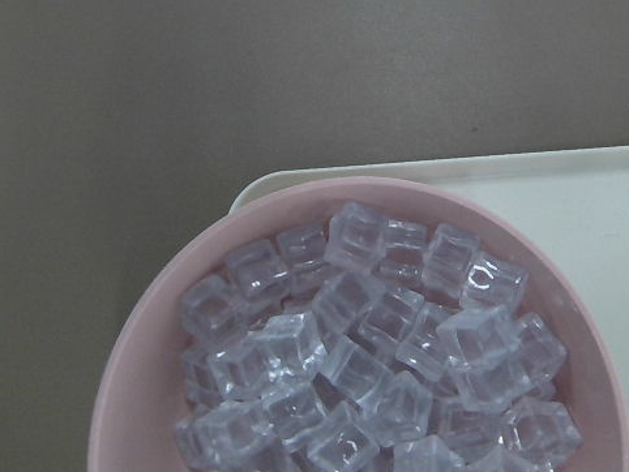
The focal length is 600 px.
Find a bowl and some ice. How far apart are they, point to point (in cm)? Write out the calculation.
Bowl: pixel (132, 450), depth ~ 23.9 cm
Ice: pixel (341, 449), depth ~ 25.4 cm
Offset in the image plane ~ 8.2 cm
Depth offset = 25.4 - 23.9 = 1.5 cm
Straight-line distance = sqrt(offset in the image plane**2 + depth offset**2) = sqrt(8.2**2 + 1.5**2) = 8.3 cm
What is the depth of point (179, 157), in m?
0.359
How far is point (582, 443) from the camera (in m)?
0.247
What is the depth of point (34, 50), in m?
0.377
